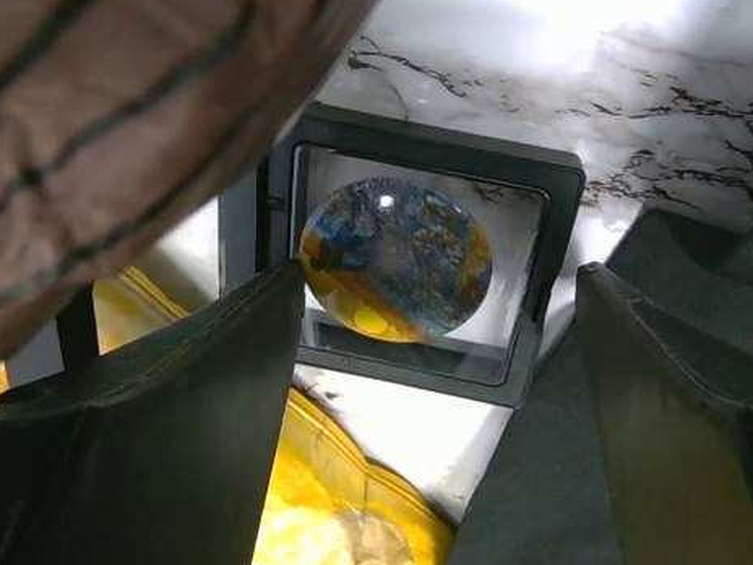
Which lies at a greater distance from the gripper's fingertips, the brooch seen at (398,258) or the yellow chips bag seen at (333,513)?
the yellow chips bag
Seen from the wrist camera, is moving the yellow chips bag seen at (333,513) toward the small black square box seen at (544,284) a move to the right or to the left?
right
On the screen, to get to the yellow chips bag seen at (333,513), which vertical direction does the small black square box seen at (544,284) need to take?
down
